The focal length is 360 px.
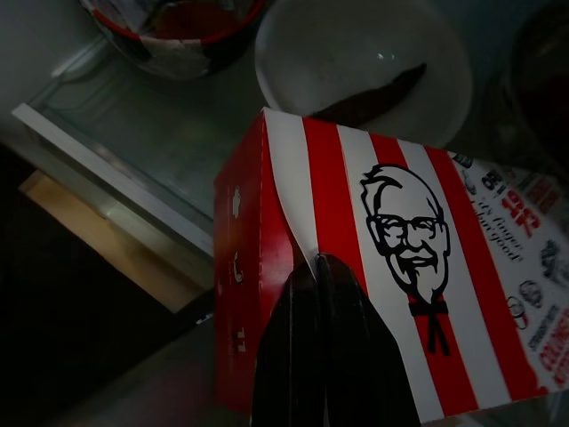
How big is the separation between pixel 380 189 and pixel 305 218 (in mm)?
37

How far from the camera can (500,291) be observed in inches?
5.74

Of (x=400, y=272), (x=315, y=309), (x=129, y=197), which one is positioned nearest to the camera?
(x=315, y=309)

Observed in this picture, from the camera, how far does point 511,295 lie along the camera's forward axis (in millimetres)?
148

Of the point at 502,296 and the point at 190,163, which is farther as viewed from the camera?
the point at 190,163

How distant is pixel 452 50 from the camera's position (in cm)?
28.4

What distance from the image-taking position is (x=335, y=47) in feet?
1.00

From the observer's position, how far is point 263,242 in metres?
0.11

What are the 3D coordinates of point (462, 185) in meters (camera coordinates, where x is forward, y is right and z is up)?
(0.165, 0.083, 0.011)

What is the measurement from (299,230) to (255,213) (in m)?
0.02

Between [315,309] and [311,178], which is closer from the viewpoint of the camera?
[315,309]

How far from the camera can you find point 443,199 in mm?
152

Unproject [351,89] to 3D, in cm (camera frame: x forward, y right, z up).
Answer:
(30.4, 5.8, 10.1)

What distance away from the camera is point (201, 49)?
0.830ft

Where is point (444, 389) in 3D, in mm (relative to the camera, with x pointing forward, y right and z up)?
(116, 53, -59)

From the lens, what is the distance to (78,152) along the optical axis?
0.29 metres

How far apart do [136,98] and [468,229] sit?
0.28 m

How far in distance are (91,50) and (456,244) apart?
13.07 inches

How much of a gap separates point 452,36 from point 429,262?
232 mm

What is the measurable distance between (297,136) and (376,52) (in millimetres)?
217

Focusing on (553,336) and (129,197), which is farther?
(129,197)

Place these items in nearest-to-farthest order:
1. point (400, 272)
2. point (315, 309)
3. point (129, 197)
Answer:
point (315, 309) → point (400, 272) → point (129, 197)

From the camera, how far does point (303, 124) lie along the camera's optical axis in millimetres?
140
